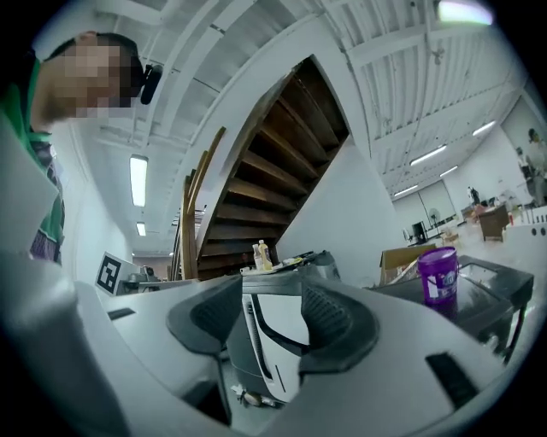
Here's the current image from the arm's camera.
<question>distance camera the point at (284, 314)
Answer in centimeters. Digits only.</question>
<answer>53</answer>
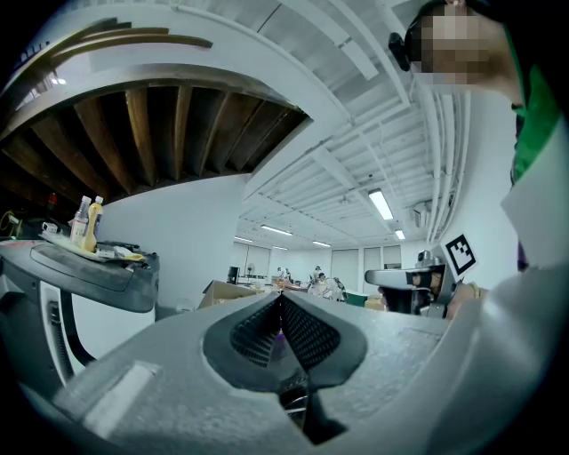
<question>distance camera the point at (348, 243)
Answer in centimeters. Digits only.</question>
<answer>490</answer>
